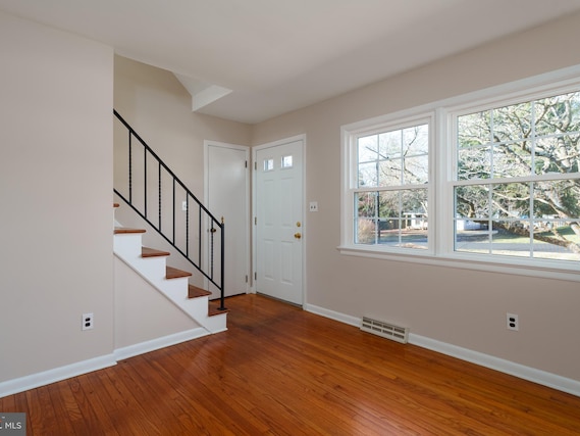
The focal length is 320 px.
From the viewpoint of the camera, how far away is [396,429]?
5.93 feet

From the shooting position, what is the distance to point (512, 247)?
252 cm

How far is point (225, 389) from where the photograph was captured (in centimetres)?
218

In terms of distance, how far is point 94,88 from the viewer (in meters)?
2.42

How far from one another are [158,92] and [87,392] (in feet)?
10.3

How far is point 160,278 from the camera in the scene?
280 centimetres

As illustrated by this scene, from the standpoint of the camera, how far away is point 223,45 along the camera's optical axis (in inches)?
99.4

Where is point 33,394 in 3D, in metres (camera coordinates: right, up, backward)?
(-1.73, -1.19, -2.08)

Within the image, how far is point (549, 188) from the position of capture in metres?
2.35

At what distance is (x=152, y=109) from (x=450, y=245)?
350 centimetres

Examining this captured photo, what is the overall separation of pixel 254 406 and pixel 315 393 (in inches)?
16.7

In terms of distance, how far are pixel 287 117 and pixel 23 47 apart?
8.92ft

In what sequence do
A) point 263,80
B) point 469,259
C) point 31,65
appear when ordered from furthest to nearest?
point 263,80
point 469,259
point 31,65

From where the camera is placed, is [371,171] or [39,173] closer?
[39,173]

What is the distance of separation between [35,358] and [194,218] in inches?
87.6

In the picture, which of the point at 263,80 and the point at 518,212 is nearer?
the point at 518,212

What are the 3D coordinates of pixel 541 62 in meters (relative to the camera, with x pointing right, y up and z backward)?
(1.78, 1.10, -2.29)

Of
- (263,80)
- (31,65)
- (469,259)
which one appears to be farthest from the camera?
(263,80)

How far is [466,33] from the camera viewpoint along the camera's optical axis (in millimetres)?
2364

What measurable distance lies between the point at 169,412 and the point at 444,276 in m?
2.35

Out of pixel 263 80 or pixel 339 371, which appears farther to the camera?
pixel 263 80

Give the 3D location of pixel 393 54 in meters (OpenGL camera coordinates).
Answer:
(0.86, 1.36, -2.67)

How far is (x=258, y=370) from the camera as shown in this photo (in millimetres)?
2451
